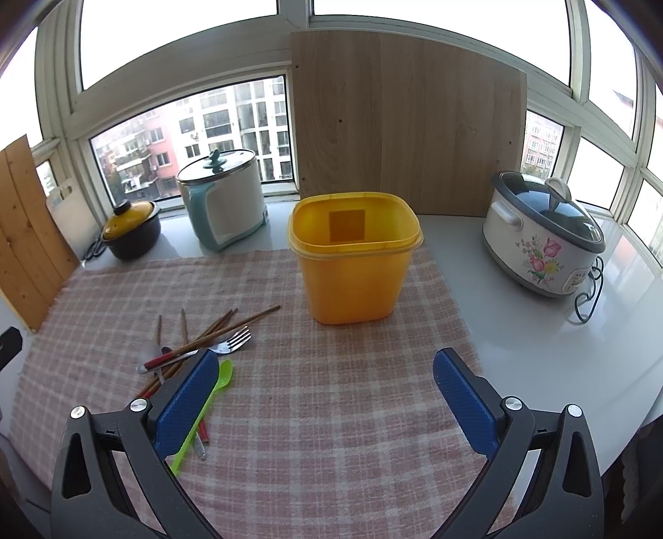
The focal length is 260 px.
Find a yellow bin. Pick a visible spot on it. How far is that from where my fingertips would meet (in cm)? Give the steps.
Where the fingertips would meet: pixel (328, 346), depth ~ 12.9 cm
Yellow bin: pixel (352, 282), depth ~ 27.8 cm
Forward = object depth - fingertip depth = 27.8 - 12.9 = 14.9 cm
Right of the fingertips ~ 2.7 cm
Down from the fingertips ~ -2.9 cm
Total distance = sqrt(forward**2 + right**2 + down**2) = sqrt(14.9**2 + 2.7**2 + (-2.9)**2) = 15.4 cm
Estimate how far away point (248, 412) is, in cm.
25.7
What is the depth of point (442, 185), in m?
0.510
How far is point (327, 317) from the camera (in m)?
0.331
